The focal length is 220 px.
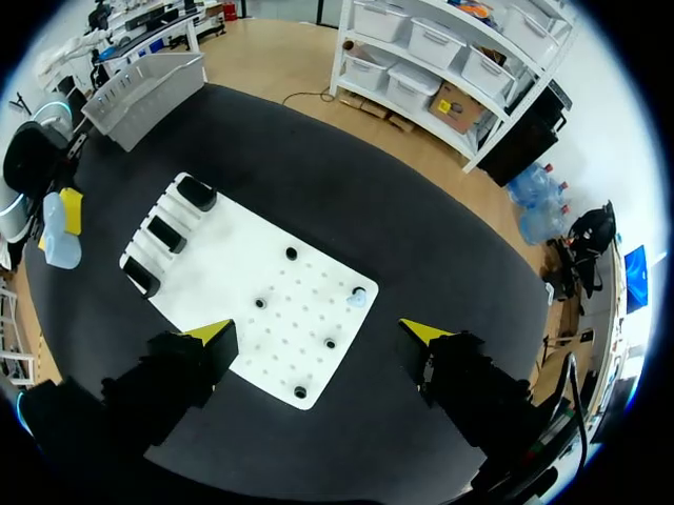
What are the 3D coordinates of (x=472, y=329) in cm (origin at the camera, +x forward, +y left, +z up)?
(22.8, -19.3, -11.0)

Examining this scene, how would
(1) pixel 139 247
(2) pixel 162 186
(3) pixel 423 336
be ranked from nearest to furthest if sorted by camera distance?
(3) pixel 423 336 → (1) pixel 139 247 → (2) pixel 162 186

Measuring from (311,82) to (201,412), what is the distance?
78.22 inches

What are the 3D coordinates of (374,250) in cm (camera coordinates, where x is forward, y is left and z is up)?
(24.9, -5.7, -0.6)

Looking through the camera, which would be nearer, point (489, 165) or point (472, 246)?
point (472, 246)

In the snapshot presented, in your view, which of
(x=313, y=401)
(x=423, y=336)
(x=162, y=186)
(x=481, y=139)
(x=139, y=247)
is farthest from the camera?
(x=481, y=139)

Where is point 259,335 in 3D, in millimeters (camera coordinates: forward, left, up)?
(204, 64, -90)

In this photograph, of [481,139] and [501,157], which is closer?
[501,157]

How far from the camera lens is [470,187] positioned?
1268 millimetres

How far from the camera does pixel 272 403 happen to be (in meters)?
0.186

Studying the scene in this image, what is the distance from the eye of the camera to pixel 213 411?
0.569 feet

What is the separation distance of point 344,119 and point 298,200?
1.350 m

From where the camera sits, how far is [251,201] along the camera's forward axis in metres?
0.255

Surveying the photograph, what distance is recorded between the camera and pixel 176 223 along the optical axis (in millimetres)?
229

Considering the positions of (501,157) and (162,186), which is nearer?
(162,186)

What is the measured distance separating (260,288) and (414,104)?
4.812ft

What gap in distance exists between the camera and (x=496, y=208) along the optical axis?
1245 millimetres

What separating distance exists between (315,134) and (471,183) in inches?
57.68

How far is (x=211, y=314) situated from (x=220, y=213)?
4.53 inches

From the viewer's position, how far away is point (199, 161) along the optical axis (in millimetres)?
267

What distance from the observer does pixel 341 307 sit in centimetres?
22.1

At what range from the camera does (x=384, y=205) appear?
26.9 centimetres

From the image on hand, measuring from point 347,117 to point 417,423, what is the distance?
5.232ft
